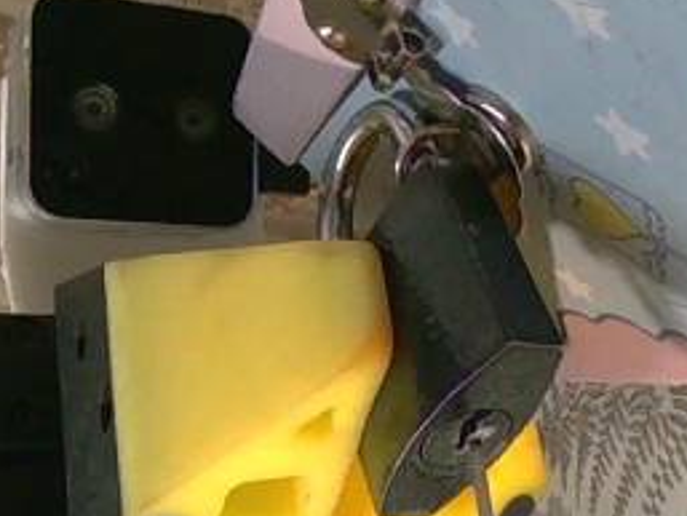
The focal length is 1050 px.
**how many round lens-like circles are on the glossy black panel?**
two of them

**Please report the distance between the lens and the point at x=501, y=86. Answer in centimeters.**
around 11 centimetres

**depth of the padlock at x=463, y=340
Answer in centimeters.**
around 11 centimetres

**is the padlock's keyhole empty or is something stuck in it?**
it's not empty, a thin metal piece that looks like a key is sticking out of it.

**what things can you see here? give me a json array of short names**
["black padlock", "white device with a glossy black front", "metal rings", "light blue material with white stars", "fern-patterned surface", "yellow and black gripper parts"]

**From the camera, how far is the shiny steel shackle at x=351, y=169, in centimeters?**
around 14 centimetres

